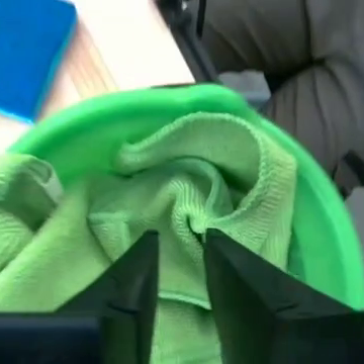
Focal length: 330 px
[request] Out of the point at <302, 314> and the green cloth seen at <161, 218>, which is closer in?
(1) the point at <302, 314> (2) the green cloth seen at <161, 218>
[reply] (1)
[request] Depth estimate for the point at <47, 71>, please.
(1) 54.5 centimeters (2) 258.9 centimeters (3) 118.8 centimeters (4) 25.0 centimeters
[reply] (4)
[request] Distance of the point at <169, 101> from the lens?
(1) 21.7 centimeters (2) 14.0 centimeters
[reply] (2)
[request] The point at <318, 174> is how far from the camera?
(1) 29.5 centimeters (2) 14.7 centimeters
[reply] (2)
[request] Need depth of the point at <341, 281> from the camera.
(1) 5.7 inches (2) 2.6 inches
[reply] (1)
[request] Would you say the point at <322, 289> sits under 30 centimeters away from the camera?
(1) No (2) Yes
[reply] (2)
